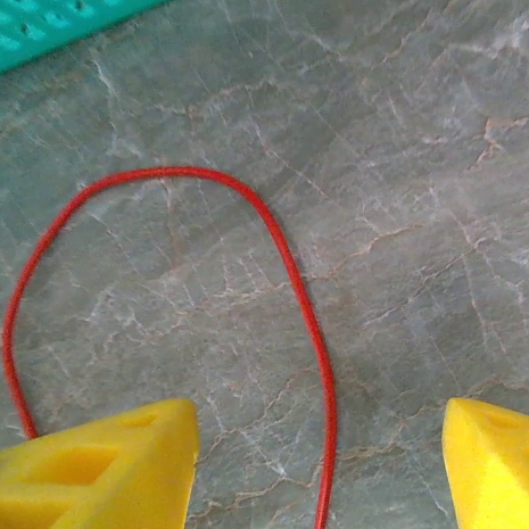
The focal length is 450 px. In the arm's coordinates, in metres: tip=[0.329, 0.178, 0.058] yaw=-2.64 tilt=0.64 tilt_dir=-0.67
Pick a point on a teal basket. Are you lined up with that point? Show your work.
Teal basket: pixel (5, 23)
Spot straight below the gripper: (359, 387)
Error right in the picture ≈ -0.108 m
Error up in the picture ≈ 0.115 m
Picture right, in the arm's axes = (cos(yaw), sin(yaw)) = (cos(-2.64), sin(-2.64)) = (-0.877, -0.481)
Picture up, in the arm's axes = (-sin(yaw), cos(yaw)) = (0.481, -0.877)
Move = error right × picture right + error up × picture up = -0.108 × (-0.877, -0.481) + 0.115 × (0.481, -0.877) = (0.150, -0.049) m
New position = tip + move = (0.329, 0.178) + (0.150, -0.049) = (0.479, 0.129) m
Length of the move = √(0.150² + (-0.049)²) = 0.158 m
Lined up (within 0.02 m)? 0.158 ≥ 0.02, so no
